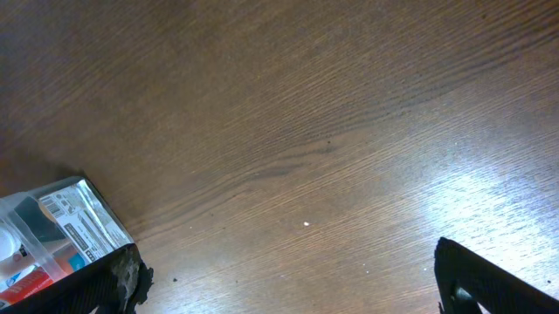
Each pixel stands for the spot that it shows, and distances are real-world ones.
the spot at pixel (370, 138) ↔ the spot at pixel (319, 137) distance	1.9 in
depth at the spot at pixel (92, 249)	11.3 in
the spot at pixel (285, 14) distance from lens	9.9 in
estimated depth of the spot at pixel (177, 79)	11.0 in
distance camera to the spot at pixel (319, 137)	10.9 in
